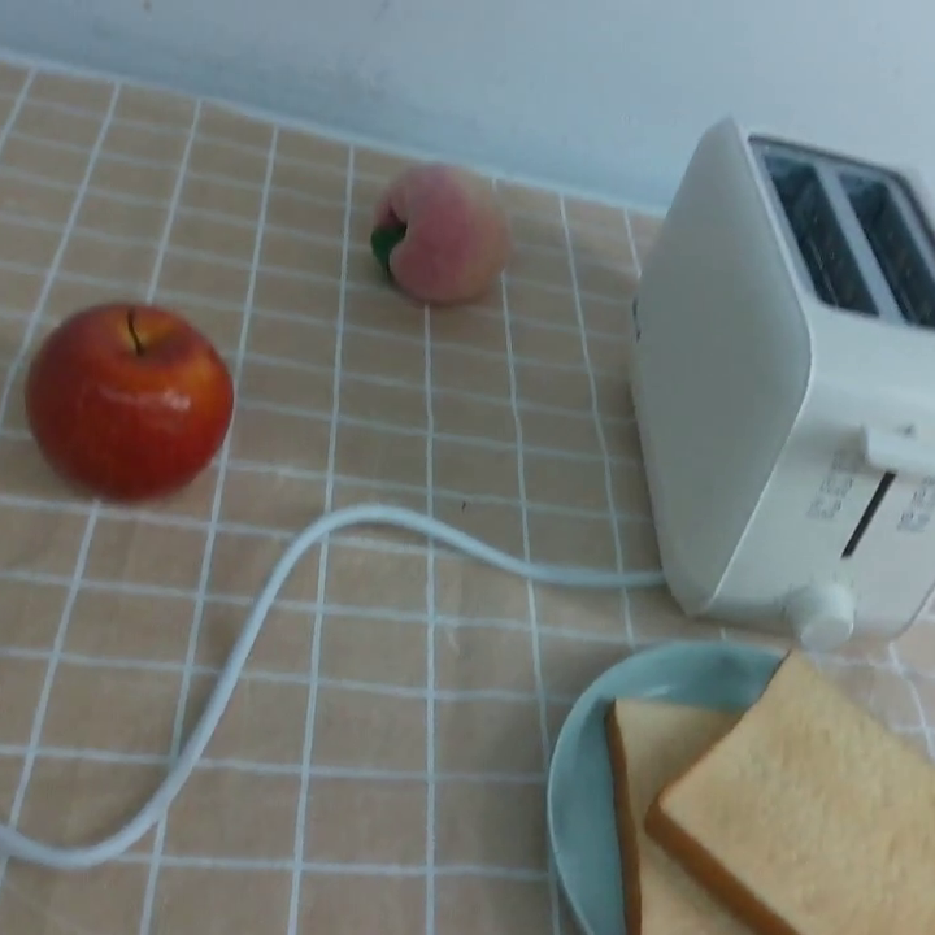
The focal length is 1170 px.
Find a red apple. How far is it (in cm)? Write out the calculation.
Pixel: (126, 378)
Edges: (70, 482), (184, 319)
Size in pixels = √((184 − 70)² + (482 − 319)²) = 199 px
Actual size ≈ 8.0 cm
Depth = focal length × actual size / size in pixels = 1170 × 8.0 / 199 = 47.0 cm
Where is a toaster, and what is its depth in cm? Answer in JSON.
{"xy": [836, 400], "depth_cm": 46.3}
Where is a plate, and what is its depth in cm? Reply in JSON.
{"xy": [687, 673], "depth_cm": 53.6}
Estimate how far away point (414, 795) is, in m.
0.464
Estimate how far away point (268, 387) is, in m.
0.597
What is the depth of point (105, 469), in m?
0.472
